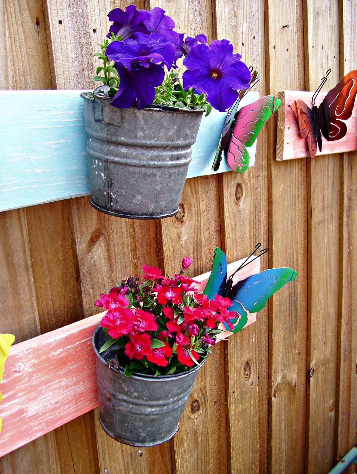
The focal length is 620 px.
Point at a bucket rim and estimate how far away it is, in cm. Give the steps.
Pixel: (146, 108)
Edge pixels: (79, 94), (203, 113)
Size in pixels = √((203 − 79)² + (113 − 94)²) = 125 px
Actual size ≈ 12.9 cm
Depth = focal length × actual size ÷ size in pixels = 620 × 12.9 ÷ 125 = 64.0 cm
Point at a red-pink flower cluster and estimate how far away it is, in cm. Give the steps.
Pixel: (164, 318)
Edge pixels: (96, 304), (232, 326)
Size in pixels = √((232 − 96)² + (326 − 304)²) = 138 px
Actual size ≈ 15.8 cm
Depth = focal length × actual size ÷ size in pixels = 620 × 15.8 ÷ 138 = 71.0 cm
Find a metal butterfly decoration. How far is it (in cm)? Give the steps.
Pixel: (243, 128)
Edge pixels: (217, 170), (257, 73)
Size in pixels = √((257 − 217)² + (170 − 73)²) = 105 px
Actual size ≈ 13.9 cm
Depth = focal length × actual size ÷ size in pixels = 620 × 13.9 ÷ 105 = 82.1 cm
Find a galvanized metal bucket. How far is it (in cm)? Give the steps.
Pixel: (138, 156)
Edge pixels: (131, 107), (146, 218)
Size in pixels = √((146 − 131)² + (218 − 107)²) = 112 px
Actual size ≈ 11.9 cm
Depth = focal length × actual size ÷ size in pixels = 620 × 11.9 ÷ 112 = 65.9 cm
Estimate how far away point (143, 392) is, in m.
0.695
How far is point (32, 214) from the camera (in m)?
0.738
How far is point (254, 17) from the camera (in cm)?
95.8
